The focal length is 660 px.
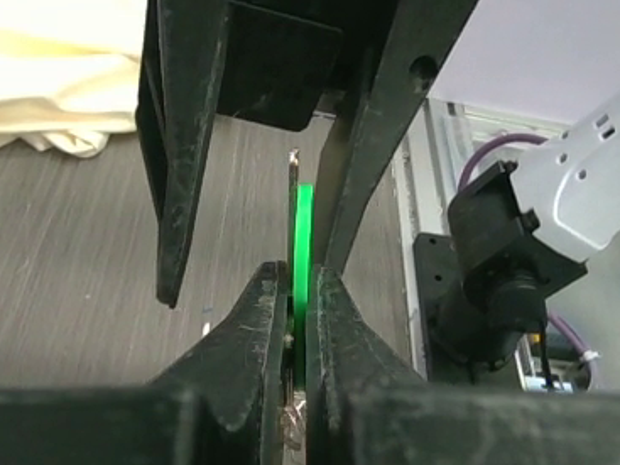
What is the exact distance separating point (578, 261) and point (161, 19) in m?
0.322

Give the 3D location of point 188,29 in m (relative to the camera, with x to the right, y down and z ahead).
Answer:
(-0.031, -0.051, 0.165)

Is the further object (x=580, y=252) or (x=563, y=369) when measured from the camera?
(x=563, y=369)

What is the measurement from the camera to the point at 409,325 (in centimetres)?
52.3

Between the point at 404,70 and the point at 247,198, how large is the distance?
40.3 centimetres

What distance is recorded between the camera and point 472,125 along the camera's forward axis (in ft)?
2.373

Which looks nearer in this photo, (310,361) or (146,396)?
(146,396)

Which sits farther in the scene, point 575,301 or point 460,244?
point 575,301

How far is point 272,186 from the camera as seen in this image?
1.936 ft

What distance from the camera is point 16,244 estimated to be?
0.489 metres

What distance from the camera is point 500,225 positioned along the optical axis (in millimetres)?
411

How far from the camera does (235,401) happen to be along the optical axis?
0.245ft

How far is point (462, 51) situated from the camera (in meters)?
0.695

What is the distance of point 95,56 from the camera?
550mm

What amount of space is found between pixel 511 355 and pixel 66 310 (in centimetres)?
32.3

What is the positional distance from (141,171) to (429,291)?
26.2 centimetres

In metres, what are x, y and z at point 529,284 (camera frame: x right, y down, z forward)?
(0.134, 0.032, 0.408)

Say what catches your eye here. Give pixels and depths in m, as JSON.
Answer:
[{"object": "green tag", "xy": [304, 237], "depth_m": 0.122}]
